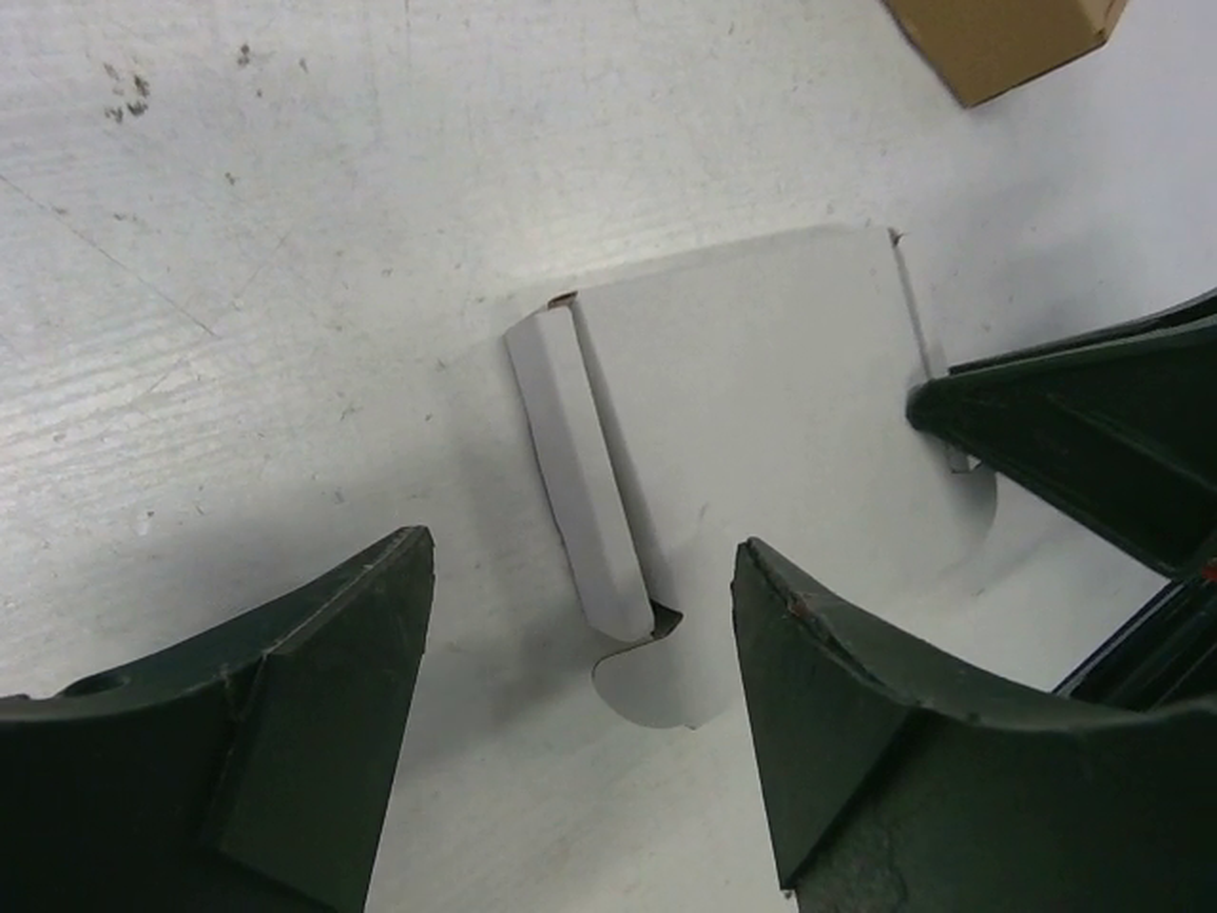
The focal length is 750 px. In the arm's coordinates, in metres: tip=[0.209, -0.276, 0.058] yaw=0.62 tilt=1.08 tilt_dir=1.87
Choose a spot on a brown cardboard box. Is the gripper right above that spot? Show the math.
Brown cardboard box: pixel (985, 46)
Spot straight below the gripper: (499, 548)
Error right in the image ≈ 0.164 m
Error up in the image ≈ 0.176 m
Image right, in the arm's axes = (cos(yaw), sin(yaw)) = (cos(0.62), sin(0.62)) = (0.814, 0.581)
Image up, in the arm's axes = (-sin(yaw), cos(yaw)) = (-0.581, 0.814)
Move = error right · image right + error up · image up = 0.164 · (0.814, 0.581) + 0.176 · (-0.581, 0.814) = (0.031, 0.239) m
Target = tip + move = (0.209, -0.276) + (0.031, 0.239) = (0.240, -0.037) m
Length of the move = √(0.031² + 0.239²) = 0.241 m
Lined up (within 0.02 m)? 0.241 ≥ 0.02, so no
